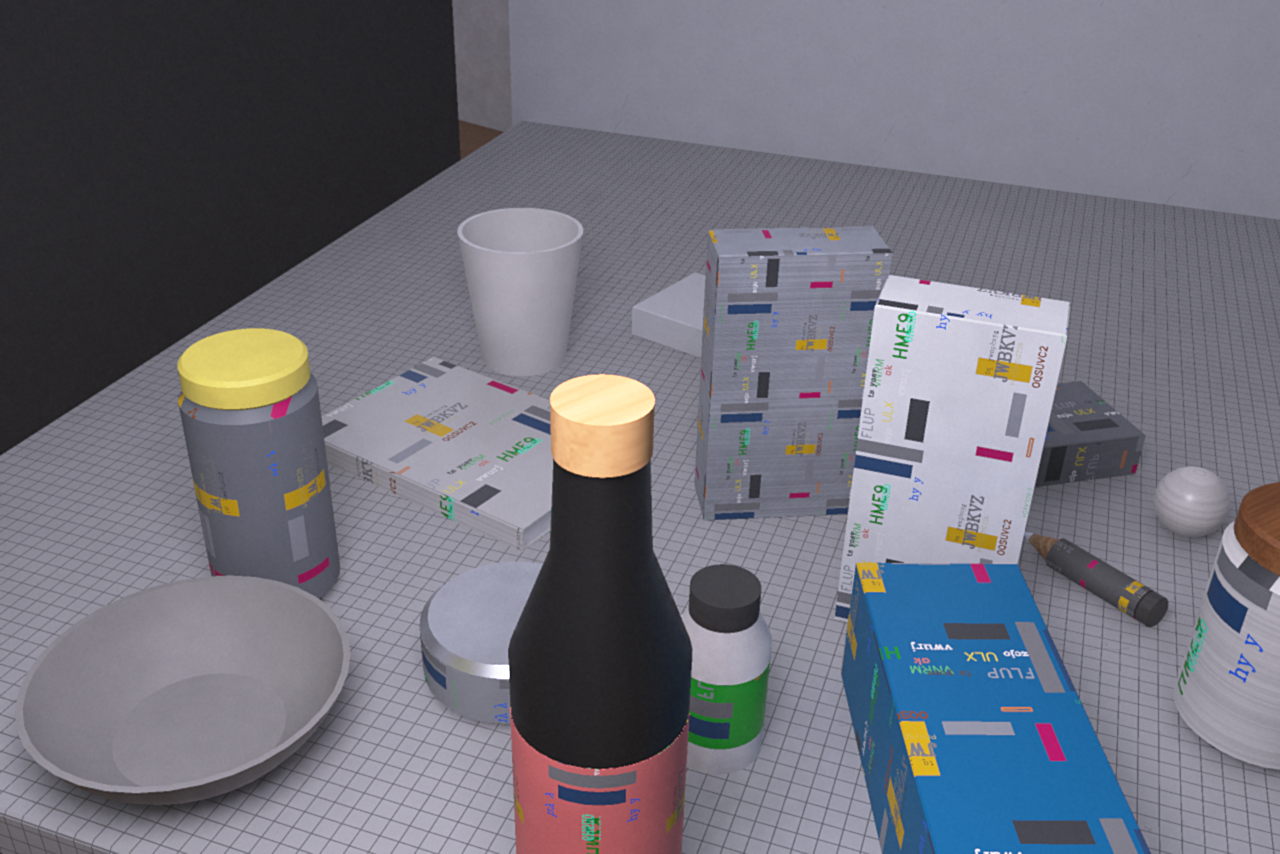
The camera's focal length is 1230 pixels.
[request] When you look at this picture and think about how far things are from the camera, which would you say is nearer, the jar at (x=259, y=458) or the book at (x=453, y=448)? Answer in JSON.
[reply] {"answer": "jar"}
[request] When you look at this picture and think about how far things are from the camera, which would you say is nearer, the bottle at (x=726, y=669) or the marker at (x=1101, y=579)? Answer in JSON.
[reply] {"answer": "bottle"}
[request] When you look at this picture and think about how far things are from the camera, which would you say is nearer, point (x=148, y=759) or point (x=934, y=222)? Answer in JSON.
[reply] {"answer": "point (x=148, y=759)"}
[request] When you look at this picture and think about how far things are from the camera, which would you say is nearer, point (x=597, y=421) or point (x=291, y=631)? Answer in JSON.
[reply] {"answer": "point (x=597, y=421)"}
